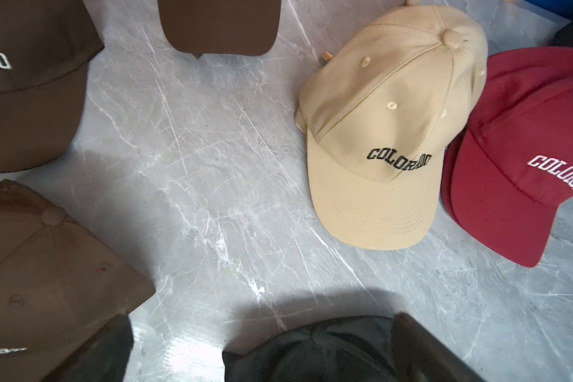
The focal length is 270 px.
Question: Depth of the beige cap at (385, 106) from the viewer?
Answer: The beige cap at (385, 106) sits 25.3 centimeters from the camera.

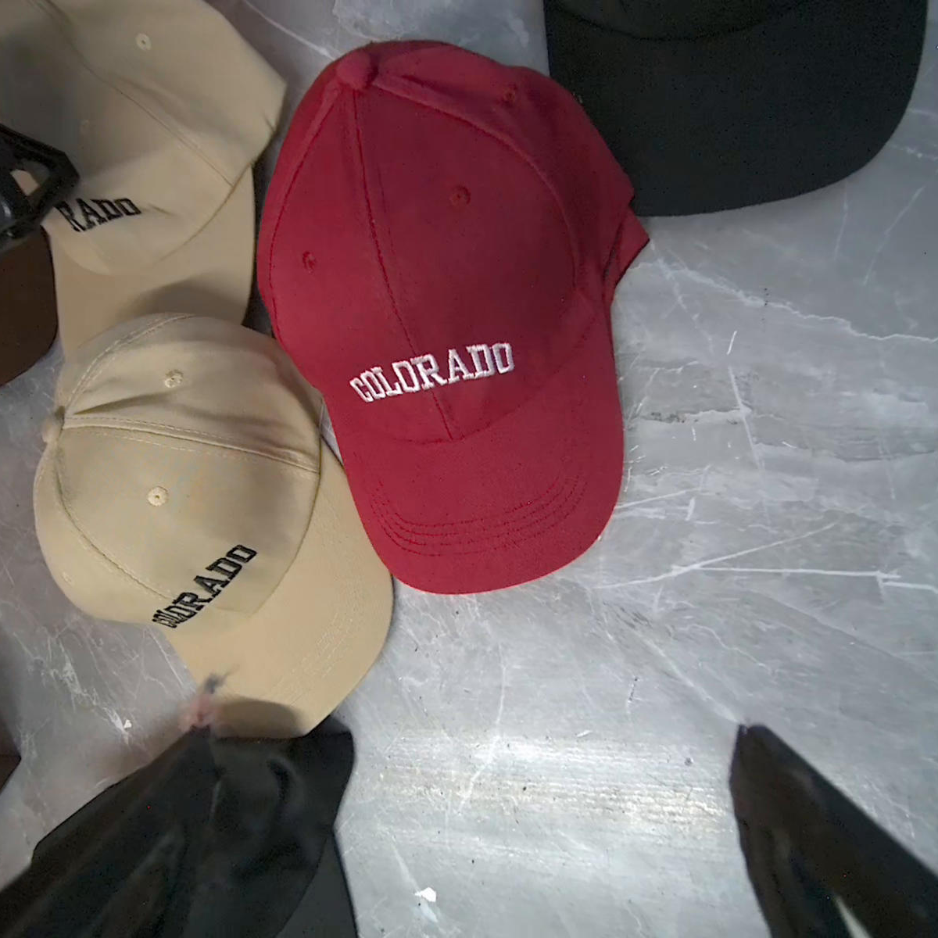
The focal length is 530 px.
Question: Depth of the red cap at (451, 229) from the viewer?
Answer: The red cap at (451, 229) sits 21.2 centimeters from the camera.

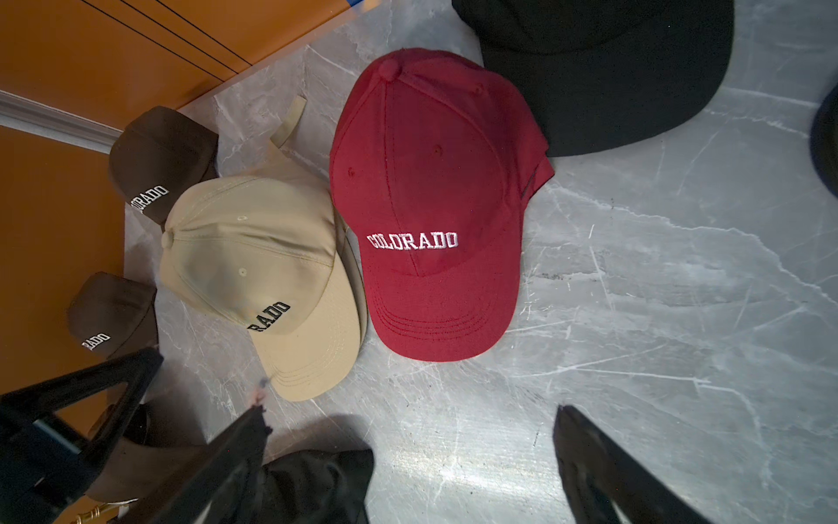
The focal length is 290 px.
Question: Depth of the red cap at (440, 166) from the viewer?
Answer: The red cap at (440, 166) sits 20.4 centimeters from the camera.

